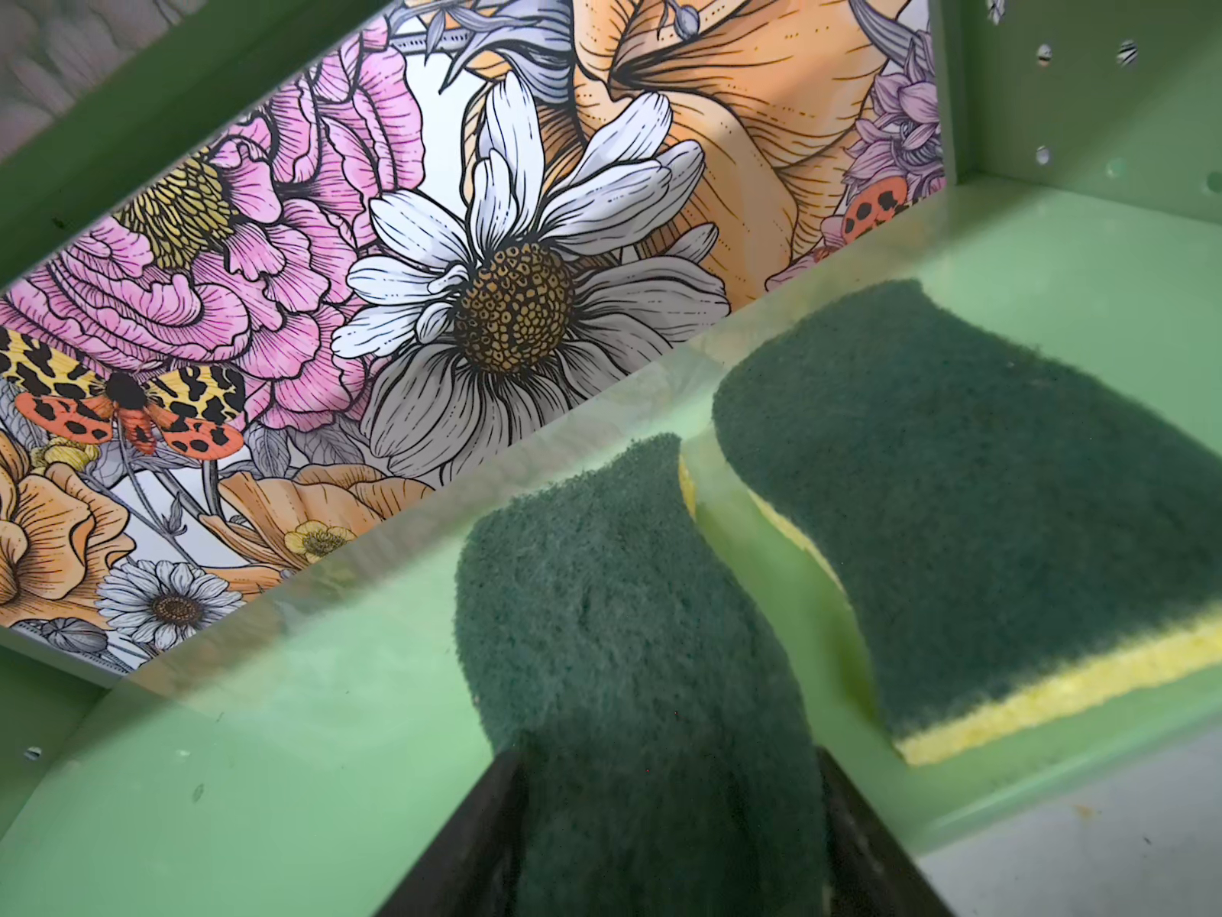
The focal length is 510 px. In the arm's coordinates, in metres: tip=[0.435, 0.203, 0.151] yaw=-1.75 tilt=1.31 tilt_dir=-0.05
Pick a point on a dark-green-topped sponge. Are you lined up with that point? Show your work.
Dark-green-topped sponge: pixel (1054, 555)
Spot straight below the gripper: (699, 813)
Offset right in the picture ≈ 0.075 m
Offset up in the picture ≈ 0.018 m
Picture right, in the arm's axes = (cos(yaw), sin(yaw)) = (cos(-1.75), sin(-1.75)) = (-0.178, -0.984)
Picture up, in the arm's axes = (-sin(yaw), cos(yaw)) = (0.984, -0.178)
Move = offset right × picture right + offset up × picture up = 0.075 × (-0.178, -0.984) + 0.018 × (0.984, -0.178) = (0.004, -0.077) m
New position = tip + move = (0.435, 0.203) + (0.004, -0.077) = (0.439, 0.126) m
Length of the move = √(0.004² + (-0.077)²) = 0.077 m
Lined up (within 0.02 m)? 0.077 ≥ 0.02, so no
